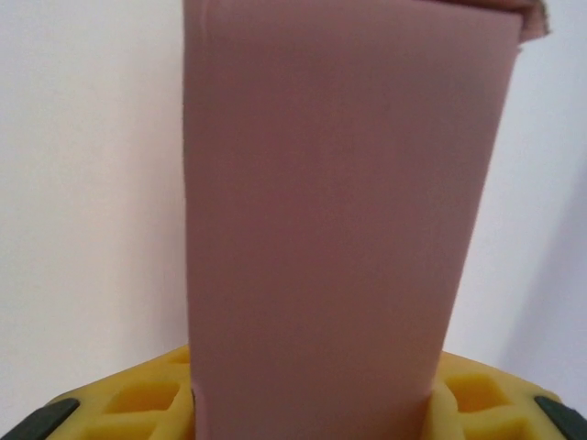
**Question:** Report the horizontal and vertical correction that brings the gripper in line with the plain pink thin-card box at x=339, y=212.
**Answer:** right by 6 millimetres and up by 51 millimetres

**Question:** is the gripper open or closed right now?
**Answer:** partly open, around the box

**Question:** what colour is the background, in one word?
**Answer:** white

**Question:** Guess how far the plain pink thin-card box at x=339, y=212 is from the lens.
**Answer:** around 53 millimetres

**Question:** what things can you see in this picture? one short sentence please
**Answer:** a plain dusty-pink box and two yellow gripper fingers with dark tips, against a pale background.

